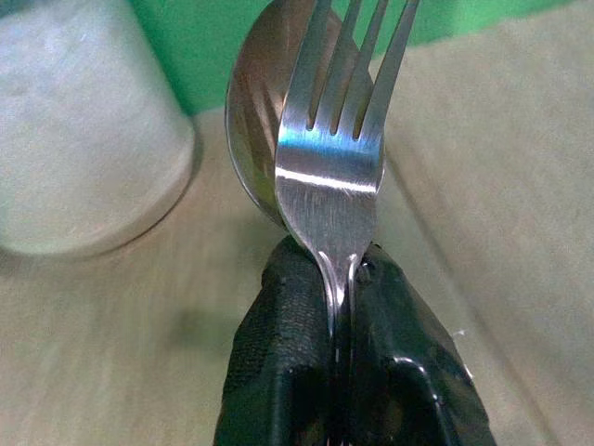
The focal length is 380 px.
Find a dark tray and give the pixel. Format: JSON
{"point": null}

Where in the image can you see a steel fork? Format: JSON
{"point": [338, 158]}

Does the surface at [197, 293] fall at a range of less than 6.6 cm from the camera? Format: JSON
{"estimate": false}

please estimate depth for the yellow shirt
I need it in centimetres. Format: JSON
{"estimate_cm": null}

